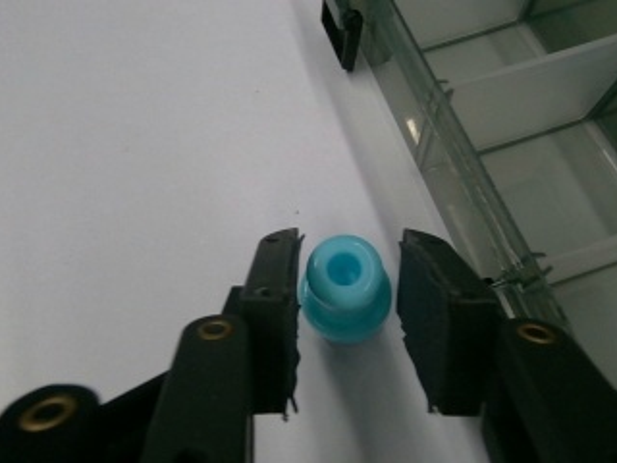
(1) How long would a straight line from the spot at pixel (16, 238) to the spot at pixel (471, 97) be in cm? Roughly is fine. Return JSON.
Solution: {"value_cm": 16}
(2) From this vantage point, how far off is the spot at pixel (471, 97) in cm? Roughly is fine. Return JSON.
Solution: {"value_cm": 11}
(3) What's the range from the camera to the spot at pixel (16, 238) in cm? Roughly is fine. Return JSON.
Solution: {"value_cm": 15}
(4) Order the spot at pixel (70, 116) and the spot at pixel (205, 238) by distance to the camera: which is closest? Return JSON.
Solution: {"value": "spot at pixel (205, 238)"}
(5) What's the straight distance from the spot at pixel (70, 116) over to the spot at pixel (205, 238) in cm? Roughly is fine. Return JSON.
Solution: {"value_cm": 8}
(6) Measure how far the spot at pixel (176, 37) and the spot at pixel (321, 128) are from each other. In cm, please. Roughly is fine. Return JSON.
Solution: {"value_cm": 8}
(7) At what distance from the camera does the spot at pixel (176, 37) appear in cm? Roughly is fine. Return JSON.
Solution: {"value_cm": 18}
